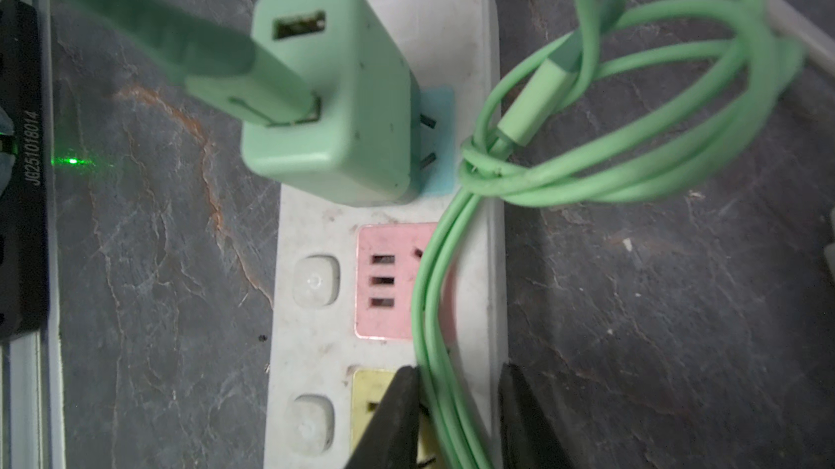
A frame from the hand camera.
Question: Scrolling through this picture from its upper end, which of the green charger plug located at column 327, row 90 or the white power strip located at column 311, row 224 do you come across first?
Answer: The green charger plug

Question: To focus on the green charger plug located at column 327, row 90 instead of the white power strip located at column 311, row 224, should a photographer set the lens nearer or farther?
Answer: Nearer

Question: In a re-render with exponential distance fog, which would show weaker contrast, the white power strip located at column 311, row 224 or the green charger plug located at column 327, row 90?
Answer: The white power strip

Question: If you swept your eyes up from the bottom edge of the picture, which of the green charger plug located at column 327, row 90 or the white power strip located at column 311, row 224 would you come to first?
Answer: The white power strip

